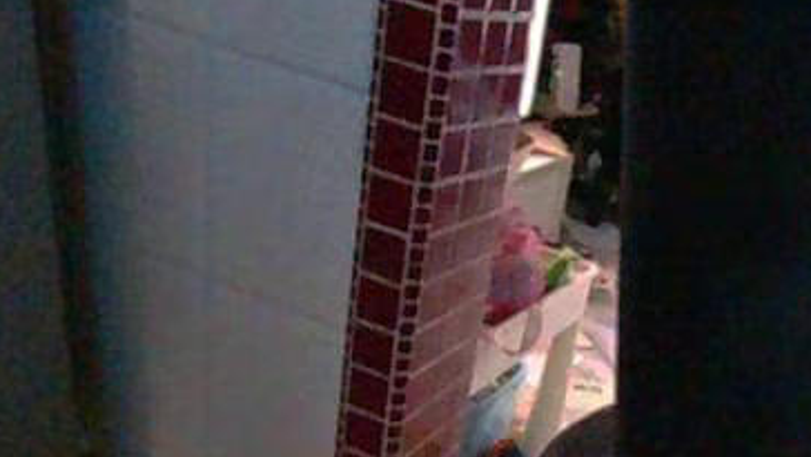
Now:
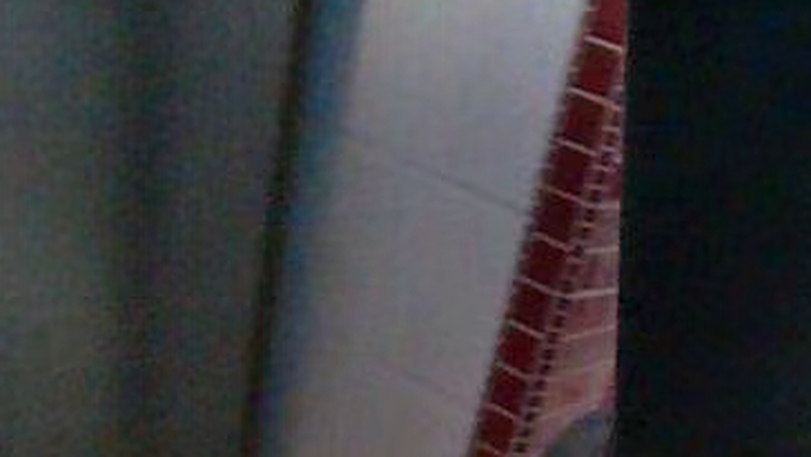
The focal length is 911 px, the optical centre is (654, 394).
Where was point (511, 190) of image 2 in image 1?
[340, 63]
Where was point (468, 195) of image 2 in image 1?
[292, 76]
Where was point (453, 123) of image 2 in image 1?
out of view
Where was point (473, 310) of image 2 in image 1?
[321, 214]
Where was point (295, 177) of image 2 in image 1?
[75, 74]
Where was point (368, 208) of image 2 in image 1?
[175, 105]
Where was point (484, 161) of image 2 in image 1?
[304, 32]
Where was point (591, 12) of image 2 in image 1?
out of view
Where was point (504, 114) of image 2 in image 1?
out of view
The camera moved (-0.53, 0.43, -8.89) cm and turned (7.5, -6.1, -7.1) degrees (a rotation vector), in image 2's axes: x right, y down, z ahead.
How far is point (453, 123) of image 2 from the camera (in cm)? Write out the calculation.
Same point in image 1: out of view, so can't triangulate
Depth by eye ≈ 90.1 cm
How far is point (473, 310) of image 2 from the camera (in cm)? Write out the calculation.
Same point in image 1: (321, 214)
Lens distortion: small
Corrected for the turn = (321, 214) rotated by (-7.5, 6.1, 7.1) degrees = (448, 307)
Disparity in x = 448 − 473 = -25 px
Pixels from centre = 448 − 654 = -206 px
Depth = (focal length × move right − pixels from centre × move ahead) / disparity = (911 × (-0.53) − (-206) × (-8.89)) / (-25) = (-482.83 − 1831.34) / (-25) = -2314.17 / (-25) = 92.6 cm
